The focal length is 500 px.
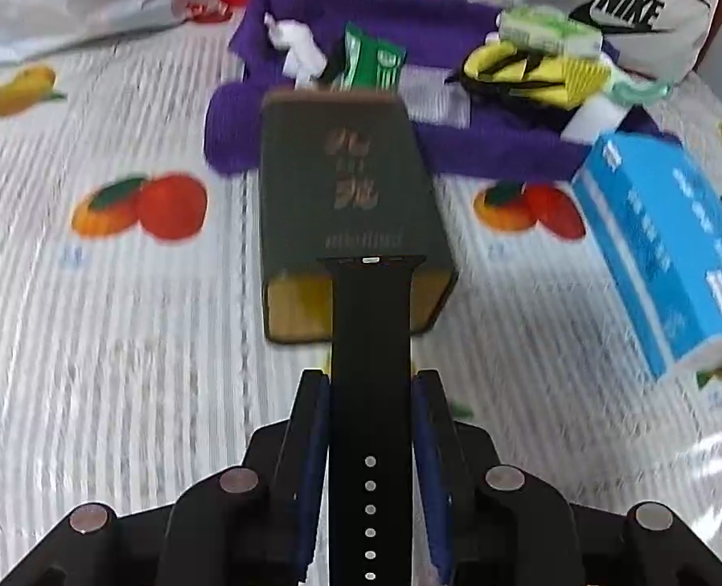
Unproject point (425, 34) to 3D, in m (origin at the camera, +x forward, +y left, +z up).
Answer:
(0.408, -0.059, 0.237)

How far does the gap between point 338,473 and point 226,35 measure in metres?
0.384

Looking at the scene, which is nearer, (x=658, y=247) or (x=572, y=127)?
(x=658, y=247)

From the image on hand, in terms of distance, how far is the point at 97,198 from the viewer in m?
0.262

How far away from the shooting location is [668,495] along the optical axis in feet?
0.702

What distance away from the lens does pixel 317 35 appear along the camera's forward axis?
1.238 ft

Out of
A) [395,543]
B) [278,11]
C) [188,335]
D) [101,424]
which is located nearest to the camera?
[395,543]

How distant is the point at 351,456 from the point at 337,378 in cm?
2.1

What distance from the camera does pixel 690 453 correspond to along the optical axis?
8.96 inches

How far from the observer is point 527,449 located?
221 millimetres

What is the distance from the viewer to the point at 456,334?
252 millimetres

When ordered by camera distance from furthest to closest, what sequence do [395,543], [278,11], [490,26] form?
[490,26]
[278,11]
[395,543]

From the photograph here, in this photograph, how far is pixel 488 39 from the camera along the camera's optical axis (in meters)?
0.399

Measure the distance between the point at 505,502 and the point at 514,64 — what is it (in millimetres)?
356

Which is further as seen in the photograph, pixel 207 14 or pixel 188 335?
pixel 207 14

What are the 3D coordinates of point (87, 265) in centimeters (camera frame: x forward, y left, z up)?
(23.8, 14.8, 1.3)

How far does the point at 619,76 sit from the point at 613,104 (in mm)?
24

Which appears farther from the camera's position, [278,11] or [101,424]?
[278,11]

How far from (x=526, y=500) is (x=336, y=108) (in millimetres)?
212

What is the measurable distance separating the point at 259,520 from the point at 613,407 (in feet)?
0.738

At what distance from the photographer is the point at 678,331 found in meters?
0.229

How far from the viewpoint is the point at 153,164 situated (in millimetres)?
282

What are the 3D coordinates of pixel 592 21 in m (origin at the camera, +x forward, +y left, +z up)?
(0.414, -0.241, 0.278)
